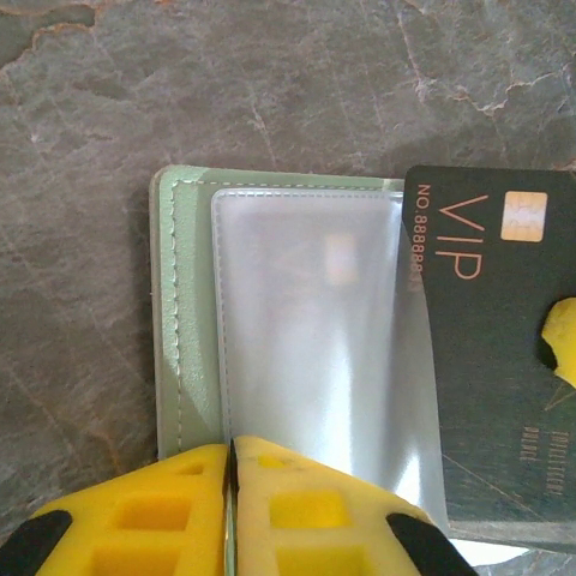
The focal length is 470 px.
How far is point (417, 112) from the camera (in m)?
0.122
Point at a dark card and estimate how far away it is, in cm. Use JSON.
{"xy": [508, 243], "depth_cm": 10.5}
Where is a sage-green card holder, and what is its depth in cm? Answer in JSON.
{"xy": [185, 306], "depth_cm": 9.3}
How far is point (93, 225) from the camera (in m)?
0.090
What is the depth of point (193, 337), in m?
0.093
